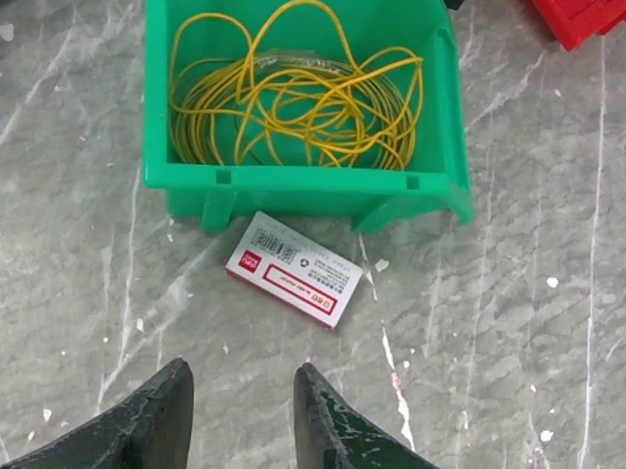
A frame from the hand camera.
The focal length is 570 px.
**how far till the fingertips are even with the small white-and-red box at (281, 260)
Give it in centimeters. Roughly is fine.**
14

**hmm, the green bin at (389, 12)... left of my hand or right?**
right

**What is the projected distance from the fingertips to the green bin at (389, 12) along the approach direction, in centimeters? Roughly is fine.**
24

